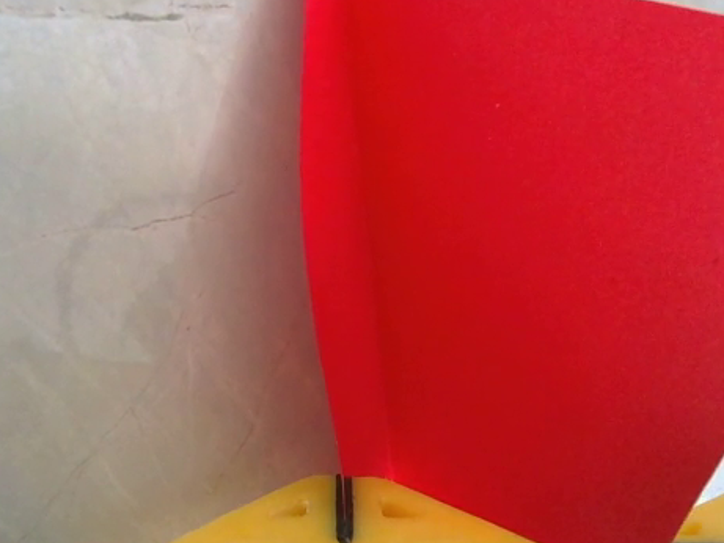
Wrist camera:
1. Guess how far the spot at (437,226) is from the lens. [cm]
10.4 cm.
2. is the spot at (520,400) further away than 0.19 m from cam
Nope.
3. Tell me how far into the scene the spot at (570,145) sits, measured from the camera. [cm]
10.0 cm.
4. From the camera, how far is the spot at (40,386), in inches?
3.0 in.
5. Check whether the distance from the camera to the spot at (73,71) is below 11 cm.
Yep.
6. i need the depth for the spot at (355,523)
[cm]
7.4 cm.
